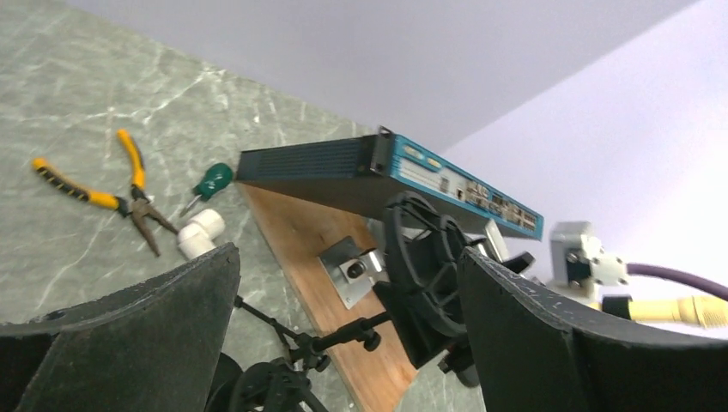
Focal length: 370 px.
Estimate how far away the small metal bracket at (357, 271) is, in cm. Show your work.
Physical span ~ 10.0 cm
Edges: (340, 241), (368, 291)
Span in pixels = sqrt((368 - 340)**2 + (291 - 241)**2) = 57 px
Distance = focal length * physical span / span in pixels = 370 * 10.0 / 57 = 64.9 cm
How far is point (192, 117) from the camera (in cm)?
55.0
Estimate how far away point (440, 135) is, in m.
1.04
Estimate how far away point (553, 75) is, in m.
0.90
